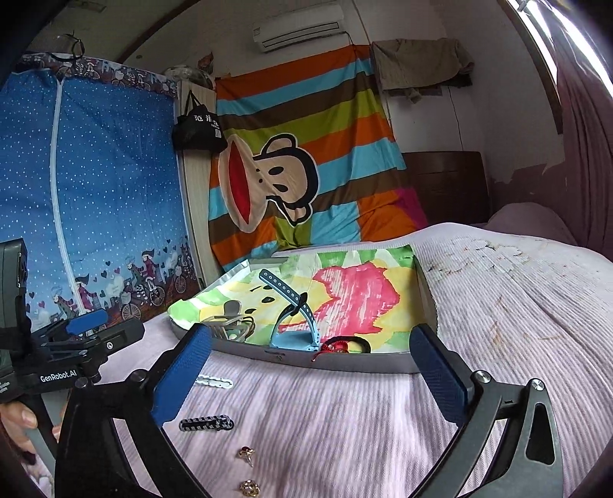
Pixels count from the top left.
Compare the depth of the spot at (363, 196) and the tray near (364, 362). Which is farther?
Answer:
The spot at (363, 196)
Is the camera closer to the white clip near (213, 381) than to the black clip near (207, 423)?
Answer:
No
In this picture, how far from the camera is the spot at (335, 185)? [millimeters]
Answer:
1426 mm
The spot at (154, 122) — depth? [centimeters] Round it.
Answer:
90 cm
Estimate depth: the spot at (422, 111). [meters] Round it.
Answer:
1.33 m
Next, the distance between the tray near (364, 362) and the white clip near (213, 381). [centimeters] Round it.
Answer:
16 cm
